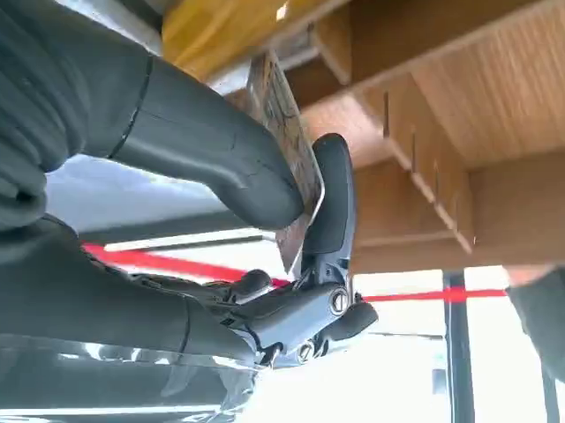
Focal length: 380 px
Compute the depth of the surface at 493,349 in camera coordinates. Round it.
The camera is 9ft from the surface at 493,349.

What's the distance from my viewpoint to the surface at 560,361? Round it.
It's 2ft away.

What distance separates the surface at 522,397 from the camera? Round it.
Roughly 8ft from the viewpoint.

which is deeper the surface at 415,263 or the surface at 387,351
The surface at 387,351, I'd say.

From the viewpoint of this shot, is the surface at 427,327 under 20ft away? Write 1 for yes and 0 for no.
1

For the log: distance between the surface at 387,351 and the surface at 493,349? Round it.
About 3ft apart.

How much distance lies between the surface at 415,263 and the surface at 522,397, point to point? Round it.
~10ft

